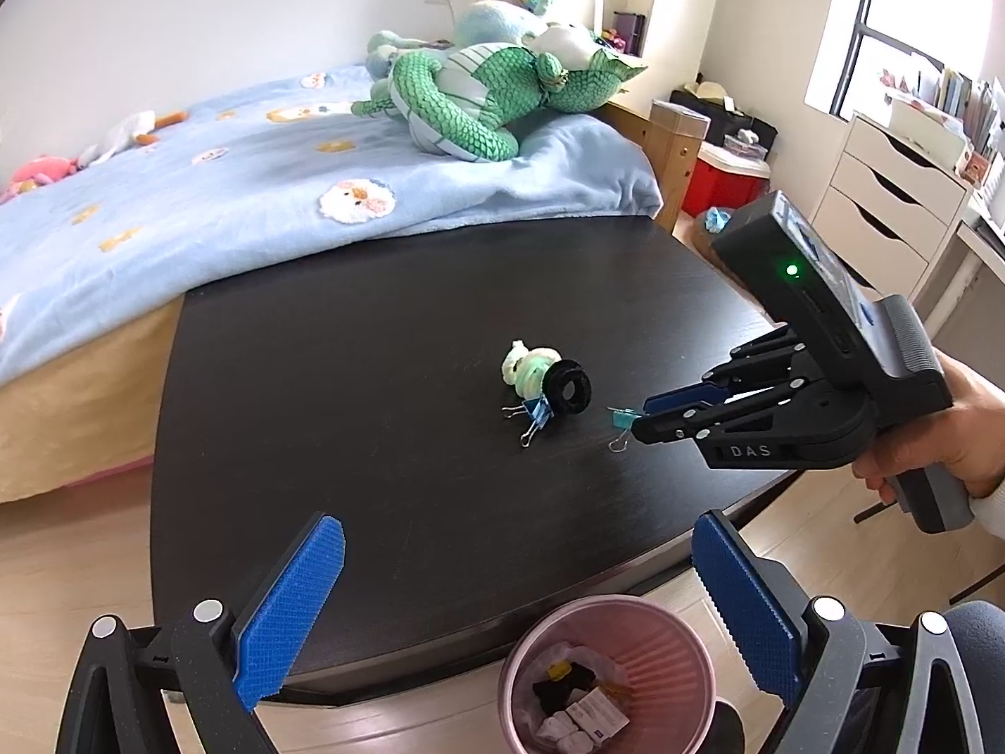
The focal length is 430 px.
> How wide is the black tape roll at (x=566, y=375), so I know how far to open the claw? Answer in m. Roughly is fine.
Around 0.03 m
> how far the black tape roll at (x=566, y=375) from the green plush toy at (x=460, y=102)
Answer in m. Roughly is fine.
Around 0.42 m
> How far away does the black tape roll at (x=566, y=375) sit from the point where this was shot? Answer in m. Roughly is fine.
Around 0.29 m
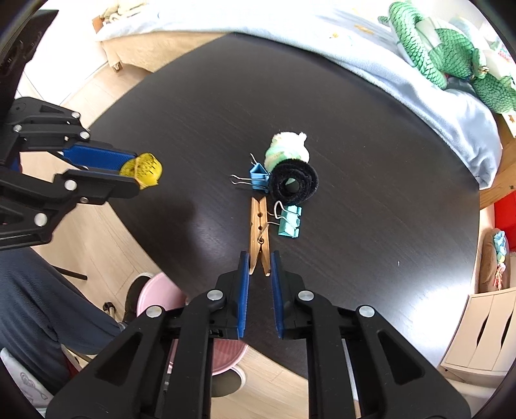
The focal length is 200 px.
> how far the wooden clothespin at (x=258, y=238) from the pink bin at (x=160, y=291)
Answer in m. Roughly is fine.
Around 0.32 m
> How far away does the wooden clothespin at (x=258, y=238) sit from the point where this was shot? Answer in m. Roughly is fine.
Around 0.13 m
